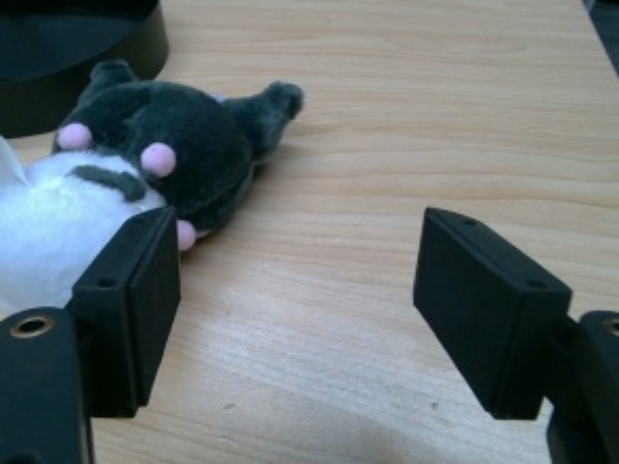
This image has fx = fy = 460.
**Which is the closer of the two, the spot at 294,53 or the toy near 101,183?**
toy near 101,183

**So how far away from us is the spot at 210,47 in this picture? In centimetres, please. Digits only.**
27.8

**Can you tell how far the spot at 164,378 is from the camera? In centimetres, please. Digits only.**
13.4

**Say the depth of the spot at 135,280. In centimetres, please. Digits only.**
7.1

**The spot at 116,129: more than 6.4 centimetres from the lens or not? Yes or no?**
yes

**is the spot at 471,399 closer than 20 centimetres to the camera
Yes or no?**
yes

